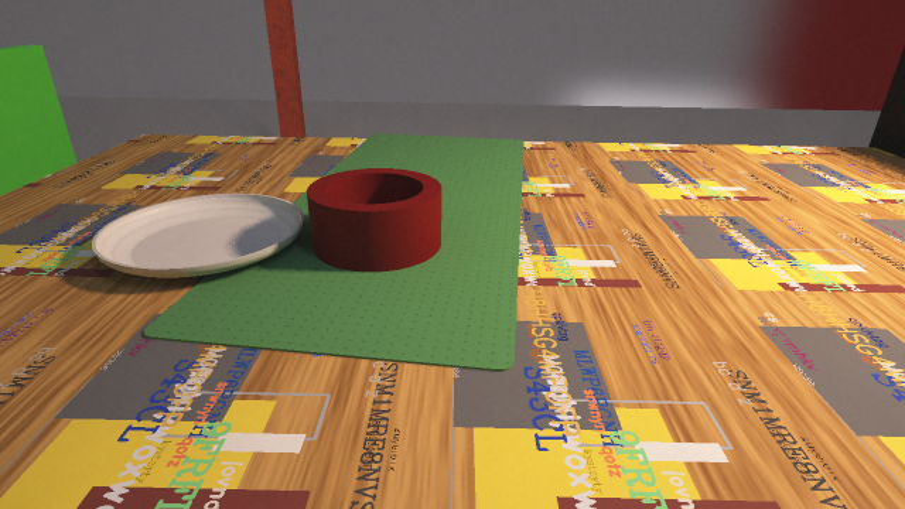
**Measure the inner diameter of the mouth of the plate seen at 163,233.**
14.8 cm

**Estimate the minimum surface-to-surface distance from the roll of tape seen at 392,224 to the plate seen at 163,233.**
0.7 cm

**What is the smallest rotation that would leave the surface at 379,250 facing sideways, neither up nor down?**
0°

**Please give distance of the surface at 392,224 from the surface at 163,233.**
20.8 cm

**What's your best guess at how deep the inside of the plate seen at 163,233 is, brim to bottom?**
1.5 cm

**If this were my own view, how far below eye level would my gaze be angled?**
26°

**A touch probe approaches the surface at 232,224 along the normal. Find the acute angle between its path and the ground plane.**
89°

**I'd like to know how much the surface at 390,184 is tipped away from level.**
90°

